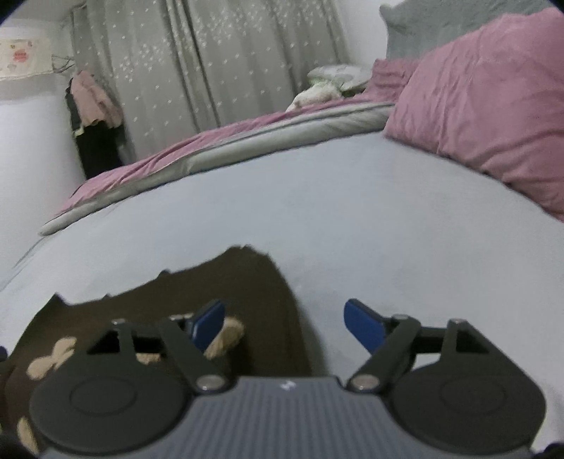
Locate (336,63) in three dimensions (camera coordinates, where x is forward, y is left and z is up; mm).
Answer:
(1917, -433, 1609)

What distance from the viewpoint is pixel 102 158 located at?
1.881 m

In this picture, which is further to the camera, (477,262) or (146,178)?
(146,178)

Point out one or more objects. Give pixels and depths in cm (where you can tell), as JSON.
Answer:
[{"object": "grey pillow", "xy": [440, 25]}, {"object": "pink pillow", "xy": [486, 99], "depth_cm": 29.0}, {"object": "grey curtain", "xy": [211, 53], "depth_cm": 171.1}]

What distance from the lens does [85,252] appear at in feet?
1.729

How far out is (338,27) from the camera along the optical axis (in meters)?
1.727

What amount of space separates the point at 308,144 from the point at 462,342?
806 mm

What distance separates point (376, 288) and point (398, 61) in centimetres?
116.3

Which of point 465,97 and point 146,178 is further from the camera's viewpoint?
point 146,178

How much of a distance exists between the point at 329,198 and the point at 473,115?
309 mm

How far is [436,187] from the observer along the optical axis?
36.3 centimetres

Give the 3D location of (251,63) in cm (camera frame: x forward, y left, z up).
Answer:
(179.8, 30.8, 149.9)

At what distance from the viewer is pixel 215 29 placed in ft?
5.253

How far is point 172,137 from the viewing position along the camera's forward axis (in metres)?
2.028

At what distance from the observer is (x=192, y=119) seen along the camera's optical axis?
1979 millimetres

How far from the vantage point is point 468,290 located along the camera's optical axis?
0.192m

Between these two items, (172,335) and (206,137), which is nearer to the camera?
(172,335)

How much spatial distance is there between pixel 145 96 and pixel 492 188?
2510mm
